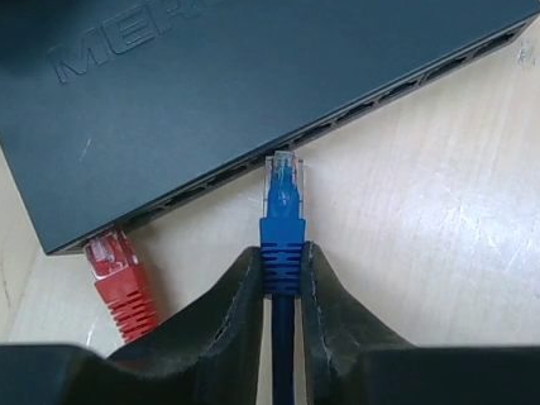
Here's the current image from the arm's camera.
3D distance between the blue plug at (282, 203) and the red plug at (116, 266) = 5.3 cm
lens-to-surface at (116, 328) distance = 16.7 cm
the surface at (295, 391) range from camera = 15.4 cm
